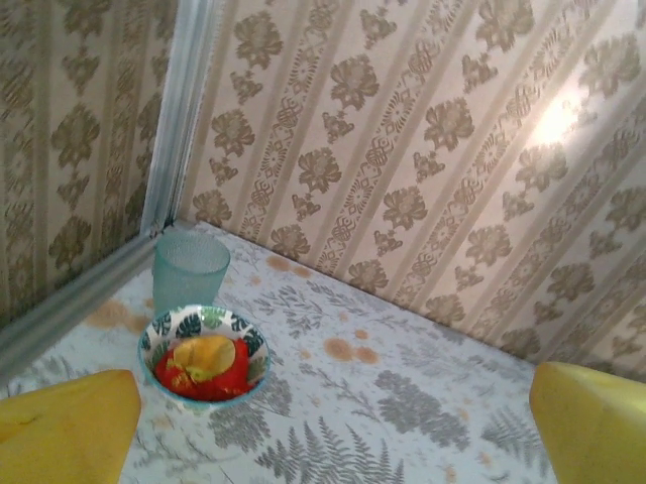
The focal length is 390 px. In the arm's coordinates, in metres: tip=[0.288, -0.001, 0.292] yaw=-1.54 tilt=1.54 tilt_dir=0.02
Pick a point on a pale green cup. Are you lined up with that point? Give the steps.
Pale green cup: at (190, 275)
Spot straight below the gripper: below the image
Offset right in the image ≈ -0.079 m
Offset up in the image ≈ 0.266 m
Image right, in the arm's axes = (cos(yaw), sin(yaw)) = (cos(-1.54), sin(-1.54)) = (0.031, -1.000)
Image up, in the arm's axes = (-sin(yaw), cos(yaw)) = (1.000, 0.031)
Move = offset right × image right + offset up × image up = -0.079 × (0.031, -1.000) + 0.266 × (1.000, 0.031) = (0.264, 0.087) m
Goal = tip + move = (0.288, -0.001) + (0.264, 0.087) = (0.552, 0.086) m
Length of the move = √(0.264² + 0.087²) = 0.278 m
Lined up (within 0.02 m)? 0.278 ≥ 0.02, so no
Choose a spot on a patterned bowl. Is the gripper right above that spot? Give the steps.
Patterned bowl: at (247, 344)
Spot straight below the gripper: below the image
Offset right in the image ≈ -0.001 m
Offset up in the image ≈ 0.249 m
Image right, in the arm's axes = (cos(yaw), sin(yaw)) = (cos(-1.54), sin(-1.54)) = (0.031, -1.000)
Image up, in the arm's axes = (-sin(yaw), cos(yaw)) = (1.000, 0.031)
Move = offset right × image right + offset up × image up = -0.001 × (0.031, -1.000) + 0.249 × (1.000, 0.031) = (0.249, 0.009) m
Goal = tip + move = (0.288, -0.001) + (0.249, 0.009) = (0.537, 0.008) m
Length of the move = √(0.249² + 0.009²) = 0.249 m
Lined up (within 0.02 m)? 0.249 ≥ 0.02, so no
